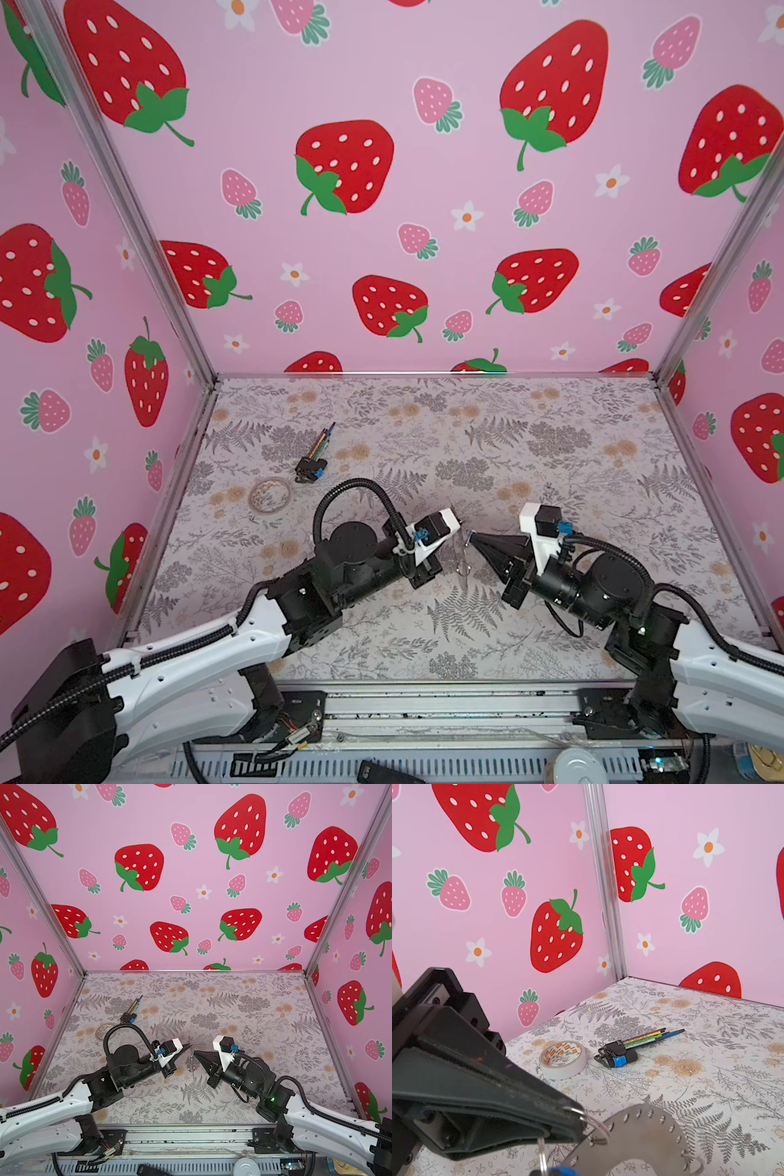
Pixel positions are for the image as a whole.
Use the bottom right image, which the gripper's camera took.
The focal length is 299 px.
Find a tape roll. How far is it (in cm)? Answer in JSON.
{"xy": [561, 1059], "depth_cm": 57.5}
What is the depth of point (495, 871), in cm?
69.0
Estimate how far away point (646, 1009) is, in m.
0.690
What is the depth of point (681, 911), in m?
0.698
